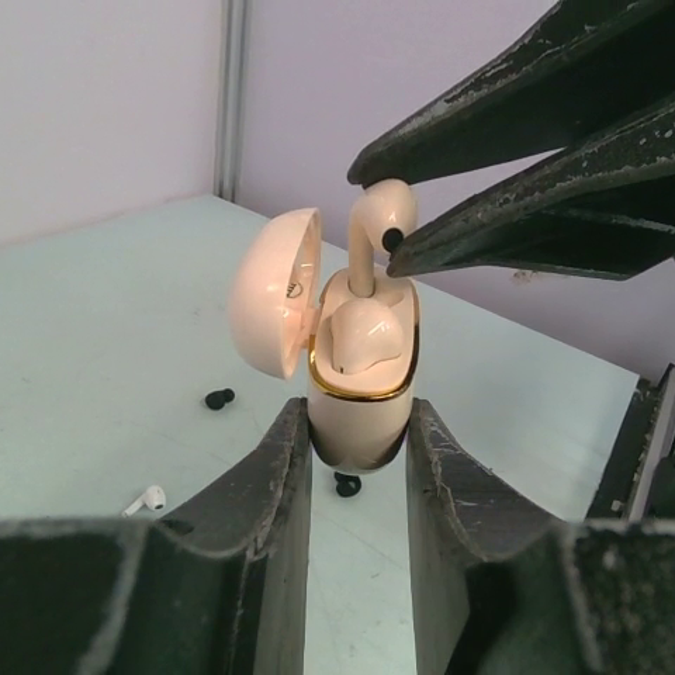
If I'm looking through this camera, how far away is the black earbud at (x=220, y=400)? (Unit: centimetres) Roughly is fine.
Approximately 54 centimetres.
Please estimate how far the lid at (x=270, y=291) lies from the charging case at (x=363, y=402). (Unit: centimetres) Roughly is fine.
approx 3 centimetres
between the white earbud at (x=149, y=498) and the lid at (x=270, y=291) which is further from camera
The white earbud sits farther back.
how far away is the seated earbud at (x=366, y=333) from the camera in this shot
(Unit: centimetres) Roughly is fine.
12 centimetres or so.
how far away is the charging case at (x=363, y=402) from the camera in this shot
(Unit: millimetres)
Around 115 millimetres.
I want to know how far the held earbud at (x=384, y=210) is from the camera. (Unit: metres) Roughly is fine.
0.12 metres.
